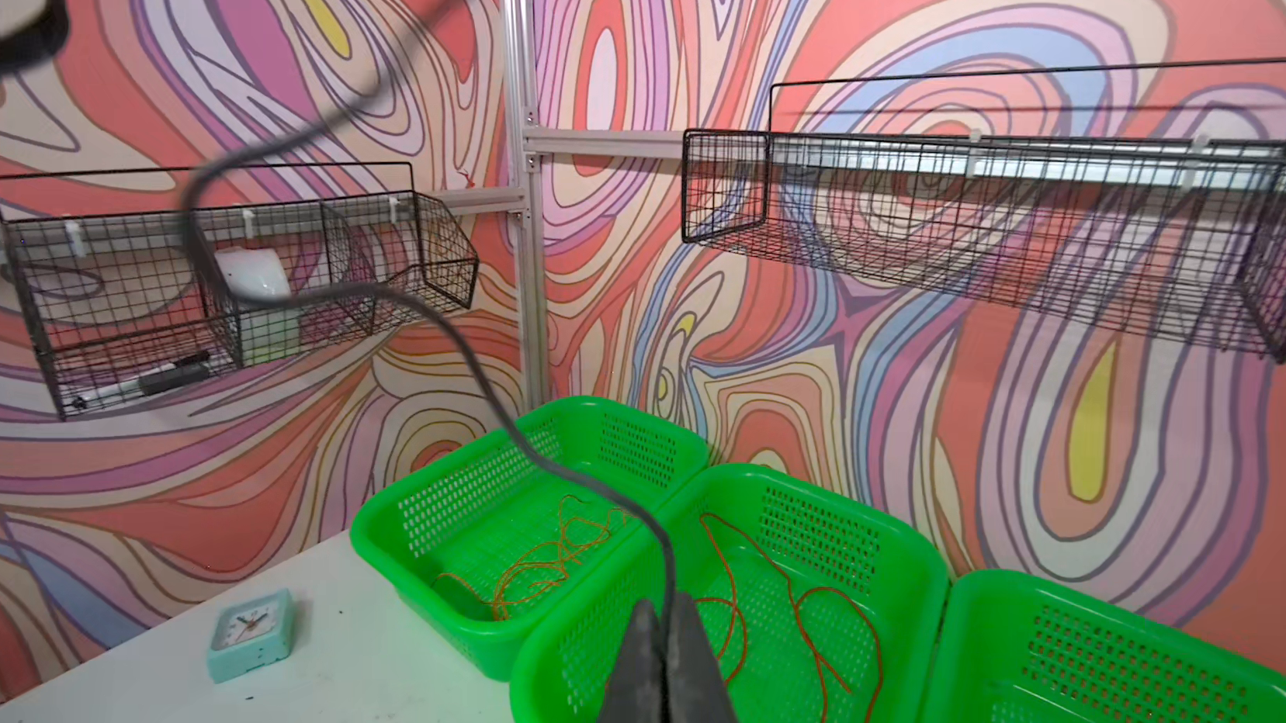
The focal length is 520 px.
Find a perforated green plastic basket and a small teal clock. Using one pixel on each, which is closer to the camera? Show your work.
Perforated green plastic basket: pixel (460, 517), depth ≈ 65.2 cm
Small teal clock: pixel (253, 631), depth ≈ 49.8 cm
Comparison: 49.8 < 65.2
Closer: small teal clock
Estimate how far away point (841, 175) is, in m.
0.548
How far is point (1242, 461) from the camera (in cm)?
39.6
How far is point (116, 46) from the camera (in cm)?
48.4
